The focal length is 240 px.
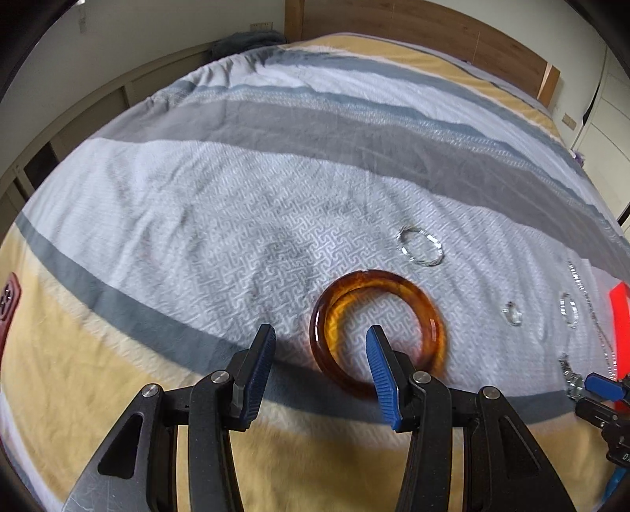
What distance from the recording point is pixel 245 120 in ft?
0.870

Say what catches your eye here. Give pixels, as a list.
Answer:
- wooden headboard [433,28]
- amber bangle [430,328]

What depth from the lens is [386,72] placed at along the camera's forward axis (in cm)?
57.1

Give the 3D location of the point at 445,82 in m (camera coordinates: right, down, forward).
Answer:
(0.475, -0.707, 0.632)

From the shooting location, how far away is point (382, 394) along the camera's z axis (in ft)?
0.272

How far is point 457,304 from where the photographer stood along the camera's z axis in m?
0.145

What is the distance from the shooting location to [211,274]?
140 millimetres

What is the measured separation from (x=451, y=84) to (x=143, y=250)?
1.077 m

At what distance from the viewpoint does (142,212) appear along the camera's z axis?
0.160 metres

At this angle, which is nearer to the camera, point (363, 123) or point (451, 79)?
point (363, 123)

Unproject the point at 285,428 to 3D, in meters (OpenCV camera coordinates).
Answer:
(-0.017, 0.079, 0.100)

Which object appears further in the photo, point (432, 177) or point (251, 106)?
point (251, 106)

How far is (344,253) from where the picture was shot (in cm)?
16.1

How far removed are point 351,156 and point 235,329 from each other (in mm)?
199

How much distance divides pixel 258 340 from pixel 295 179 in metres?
0.146

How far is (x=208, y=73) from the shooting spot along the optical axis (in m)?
0.414

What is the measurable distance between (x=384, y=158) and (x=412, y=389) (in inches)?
9.12

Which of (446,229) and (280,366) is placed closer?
(280,366)
